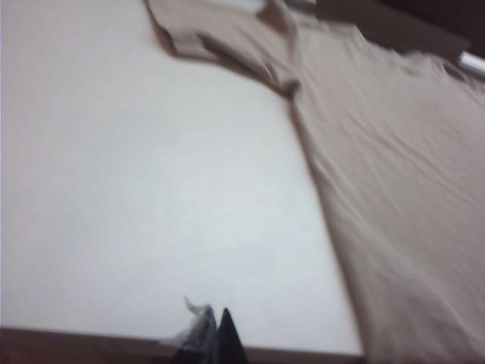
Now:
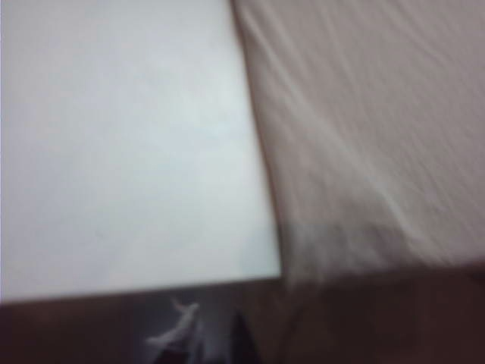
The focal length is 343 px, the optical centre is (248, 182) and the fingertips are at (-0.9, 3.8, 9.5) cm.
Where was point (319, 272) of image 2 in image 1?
[395, 356]
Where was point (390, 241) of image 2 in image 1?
[452, 336]
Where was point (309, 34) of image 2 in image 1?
[362, 177]
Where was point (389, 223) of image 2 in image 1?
[449, 320]
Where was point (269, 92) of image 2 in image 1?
[338, 212]
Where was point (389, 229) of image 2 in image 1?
[450, 326]
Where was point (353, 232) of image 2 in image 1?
[419, 324]
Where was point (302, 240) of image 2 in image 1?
[378, 324]
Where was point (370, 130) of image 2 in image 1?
[420, 246]
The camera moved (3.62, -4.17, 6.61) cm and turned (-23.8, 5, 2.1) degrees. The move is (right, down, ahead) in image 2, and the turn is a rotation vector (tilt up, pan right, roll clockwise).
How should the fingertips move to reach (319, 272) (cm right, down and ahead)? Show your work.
Match in image 1: (395, 356)
Lens distortion: small
Without the rotation = (395, 356) rotated by (23.8, -5, -2.1) degrees = (350, 194)
Shift in y = 194 - 272 = -78 px
Pixels from centre = 194 - 182 = 12 px
Depth = (focal length * move down - pixels from centre * move ahead) / shift = (343 * (-4.17) - 12 * 6.61) / (-78) = (-1430.31 - 79.32) / (-78) = -1509.63 / (-78) = 19.4 cm
Right of the camera = (x - centre x) * depth / focal length = (319 - 248) * 19.4 / 343 = 4.0 cm
Down from the camera = (y - centre y) * depth / focal length = (272 - 182) * 19.4 / 343 = 5.1 cm
From the fingertips = (right, down, depth) - fingertips = (4.0, 5.1, 19.4) - (-0.9, 3.8, 9.5) = (4.9, 1.3, 9.9) cm
Between the fingers? no
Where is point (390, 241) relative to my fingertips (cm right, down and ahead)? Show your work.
Match in image 1: (452, 336)
Lens distortion: small
Without the rotation = (452, 336) rotated by (23.8, -5, -2.1) degrees = (401, 175)
Shift in y = 175 - 241 = -66 px
Pixels from centre = 175 - 182 = -7 px
Depth = (focal length * move down - pixels from centre * move ahead) / shift = (343 * (-4.17) - (-7) * 6.61) / (-66) = (-1430.31 - (-46.27)) / (-66) = -1384.04 / (-66) = 21.0 cm
Right of the camera = (x - centre x) * depth / focal length = (390 - 248) * 21.0 / 343 = 8.7 cm
Down from the camera = (y - centre y) * depth / focal length = (241 - 182) * 21.0 / 343 = 3.6 cm
From the fingertips = (right, down, depth) - fingertips = (8.7, 3.6, 21.0) - (-0.9, 3.8, 9.5) = (9.6, -0.2, 11.5) cm
Between the fingers? no
